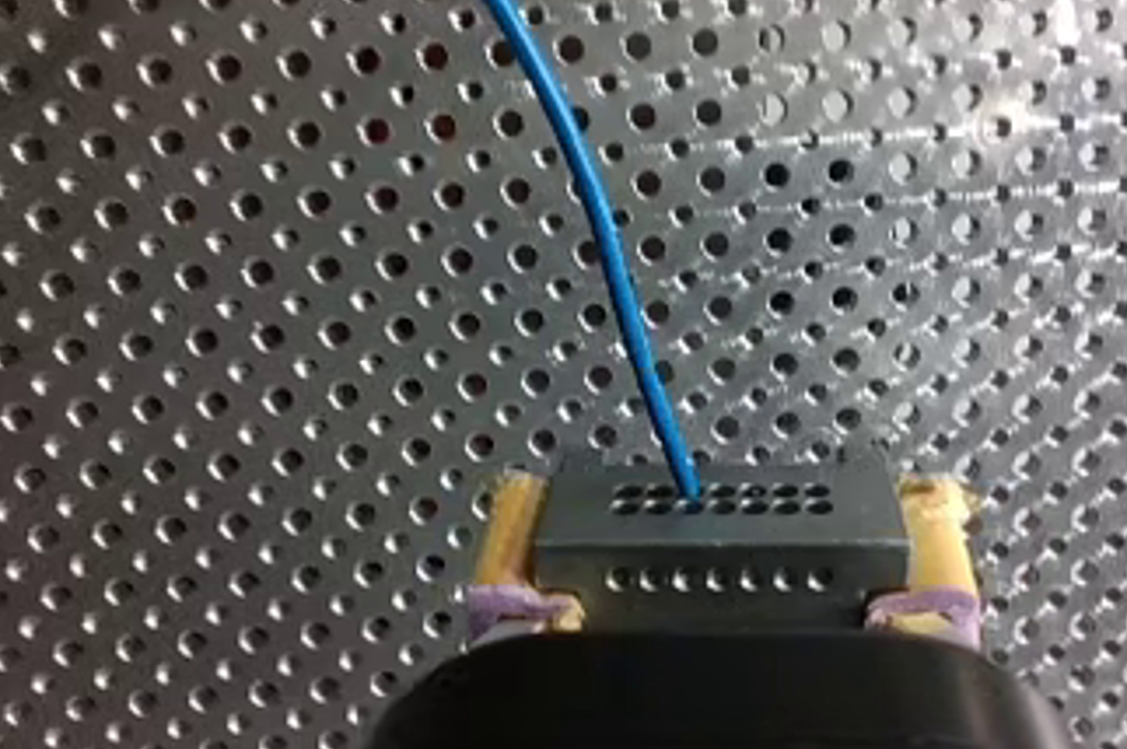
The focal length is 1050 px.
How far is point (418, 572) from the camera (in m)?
0.337
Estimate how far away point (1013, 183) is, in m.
0.319
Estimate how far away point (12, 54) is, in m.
0.295
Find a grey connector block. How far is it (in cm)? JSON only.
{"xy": [764, 558], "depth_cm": 10.3}
